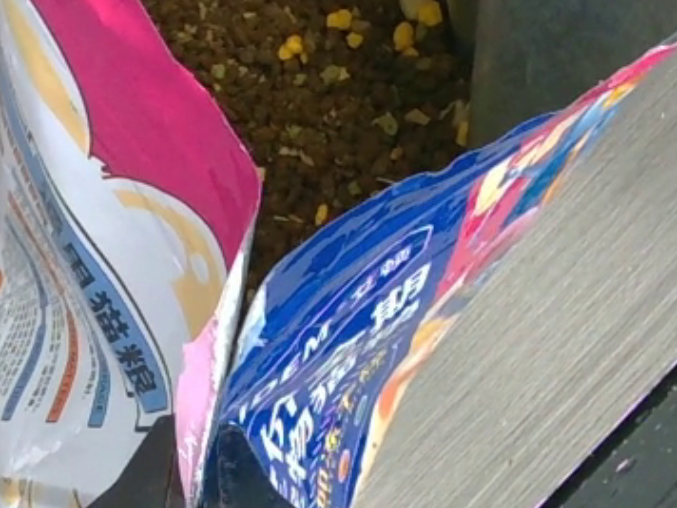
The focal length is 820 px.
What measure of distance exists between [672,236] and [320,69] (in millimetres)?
228

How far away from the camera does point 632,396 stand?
493 mm

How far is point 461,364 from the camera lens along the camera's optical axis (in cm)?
47.2

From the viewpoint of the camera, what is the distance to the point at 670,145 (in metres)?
0.521

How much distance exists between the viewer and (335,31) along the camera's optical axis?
0.461m

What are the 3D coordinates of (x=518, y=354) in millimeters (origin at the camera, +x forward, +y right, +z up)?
(480, 99, -58)

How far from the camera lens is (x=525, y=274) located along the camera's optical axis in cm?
48.8

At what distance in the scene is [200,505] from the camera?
98 millimetres

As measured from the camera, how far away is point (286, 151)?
1.459 feet

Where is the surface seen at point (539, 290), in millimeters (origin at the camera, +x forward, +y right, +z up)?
(489, 111, -22)

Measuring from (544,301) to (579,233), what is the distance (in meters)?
0.045

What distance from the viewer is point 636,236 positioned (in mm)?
508

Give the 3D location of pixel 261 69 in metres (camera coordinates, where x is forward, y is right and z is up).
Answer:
(0.450, -0.043, 0.098)

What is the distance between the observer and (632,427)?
1.616ft
